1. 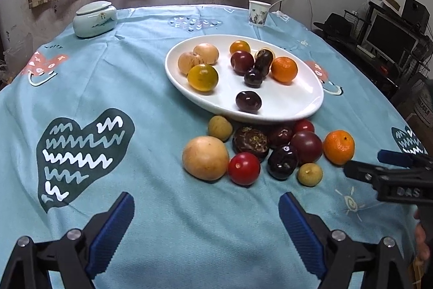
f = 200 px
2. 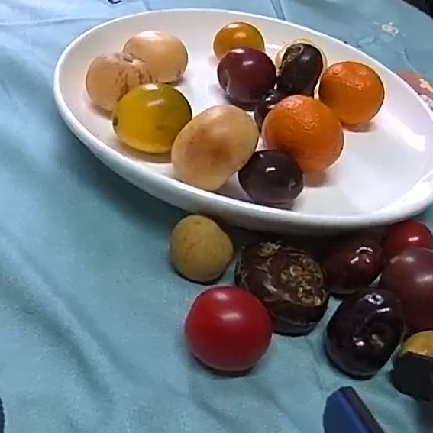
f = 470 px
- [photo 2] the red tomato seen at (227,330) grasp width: 0.033 meters
